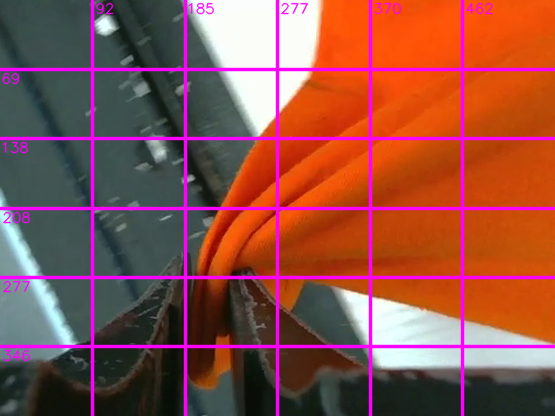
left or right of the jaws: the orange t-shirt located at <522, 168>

To center on the orange t-shirt located at <522, 168>, the arm must translate right.

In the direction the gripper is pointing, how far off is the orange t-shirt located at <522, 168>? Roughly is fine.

For the fingertips to be even with the orange t-shirt located at <522, 168>, the arm must advance 39 millimetres.

